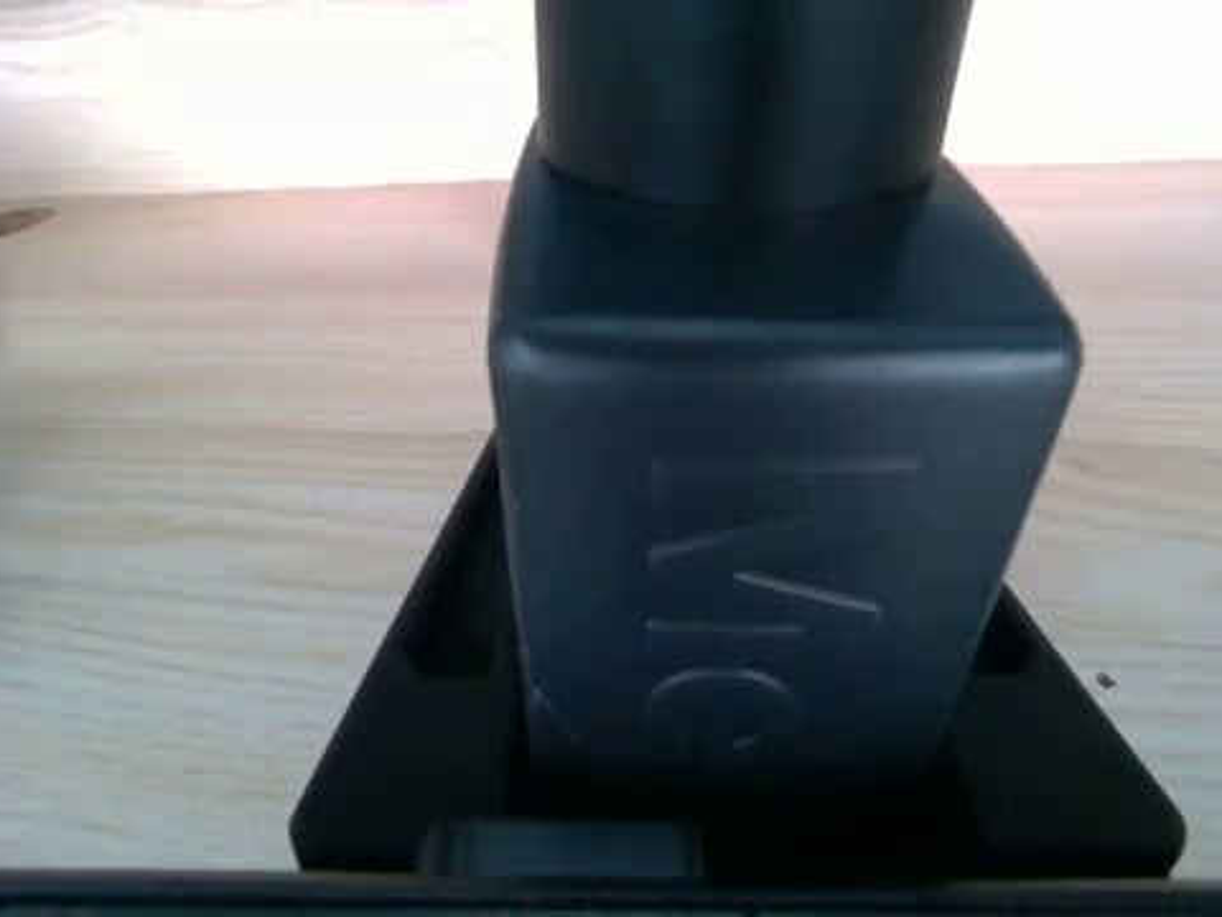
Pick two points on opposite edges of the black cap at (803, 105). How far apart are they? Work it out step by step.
Physical size ~ 3.0 cm
Opposite edges: (540, 105), (948, 105)
Apparent size = 948 - 540 = 408 px
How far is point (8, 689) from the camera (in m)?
0.190
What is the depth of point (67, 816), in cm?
16.3
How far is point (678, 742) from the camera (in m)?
0.072
